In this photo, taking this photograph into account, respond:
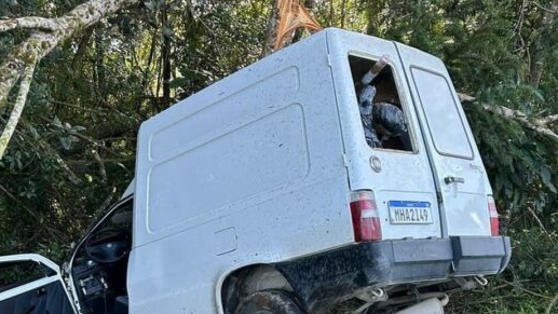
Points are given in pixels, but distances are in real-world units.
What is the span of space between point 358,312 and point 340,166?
1162 millimetres

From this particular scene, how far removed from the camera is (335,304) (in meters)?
4.03

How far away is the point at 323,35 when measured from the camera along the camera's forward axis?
409 centimetres

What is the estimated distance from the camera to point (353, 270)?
3.73 m

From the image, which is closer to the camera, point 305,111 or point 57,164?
point 305,111

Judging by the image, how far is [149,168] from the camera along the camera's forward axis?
498 centimetres

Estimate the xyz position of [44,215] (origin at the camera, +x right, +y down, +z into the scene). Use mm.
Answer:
(-2560, 637, 7161)

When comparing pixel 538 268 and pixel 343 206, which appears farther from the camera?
pixel 538 268

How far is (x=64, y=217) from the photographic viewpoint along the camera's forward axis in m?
7.28

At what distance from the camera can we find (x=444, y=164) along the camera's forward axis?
4.31 m

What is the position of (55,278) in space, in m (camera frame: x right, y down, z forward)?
(-1.73, 0.94, 5.05)

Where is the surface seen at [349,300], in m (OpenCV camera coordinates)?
(0.48, 0.98, 4.50)

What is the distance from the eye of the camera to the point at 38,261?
4961 millimetres

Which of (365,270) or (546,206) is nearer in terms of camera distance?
(365,270)

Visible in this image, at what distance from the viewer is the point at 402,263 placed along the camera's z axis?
12.3 ft

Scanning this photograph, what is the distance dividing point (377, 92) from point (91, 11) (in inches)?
90.9

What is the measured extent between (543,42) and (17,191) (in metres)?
5.99

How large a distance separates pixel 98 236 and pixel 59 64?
273cm

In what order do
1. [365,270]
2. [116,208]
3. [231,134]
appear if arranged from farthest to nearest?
[116,208]
[231,134]
[365,270]

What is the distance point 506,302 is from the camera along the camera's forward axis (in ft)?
19.0

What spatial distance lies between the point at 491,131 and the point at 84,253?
3.81 meters

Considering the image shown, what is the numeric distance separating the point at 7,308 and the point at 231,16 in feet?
18.2

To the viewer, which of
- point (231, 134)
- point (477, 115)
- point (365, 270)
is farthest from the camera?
point (477, 115)
